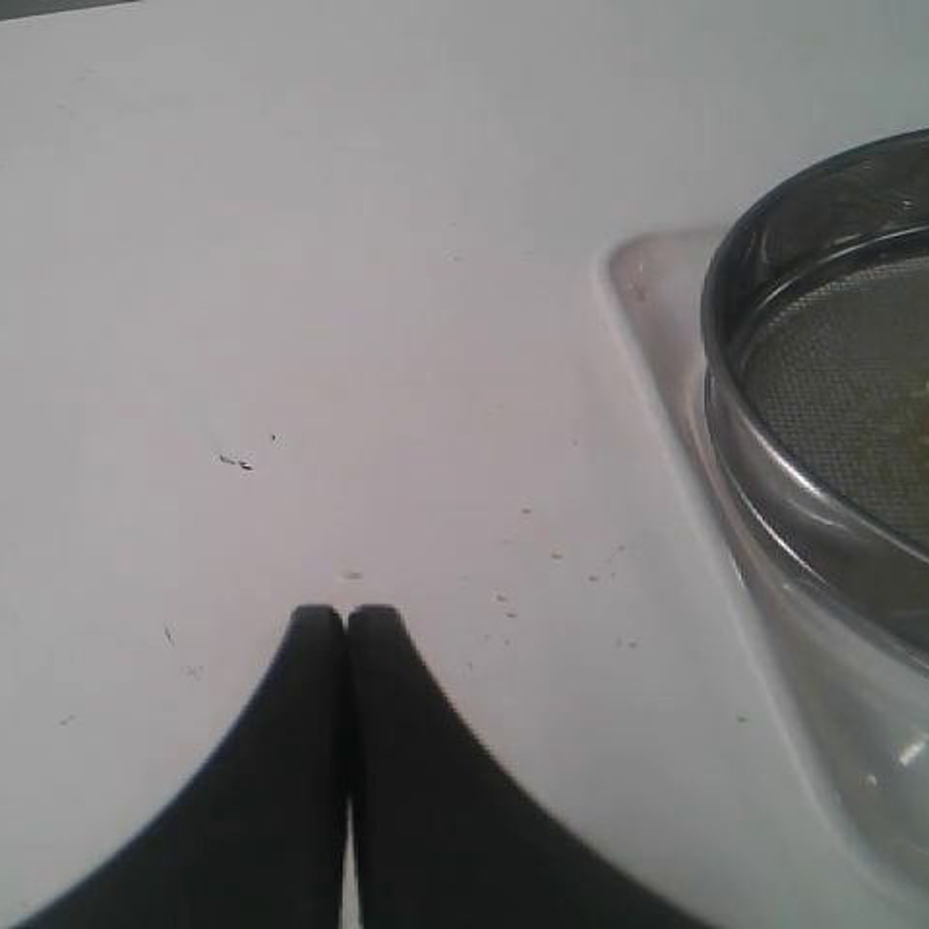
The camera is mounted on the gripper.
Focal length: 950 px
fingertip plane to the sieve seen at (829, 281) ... 230mm.
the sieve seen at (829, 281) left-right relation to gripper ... Right.
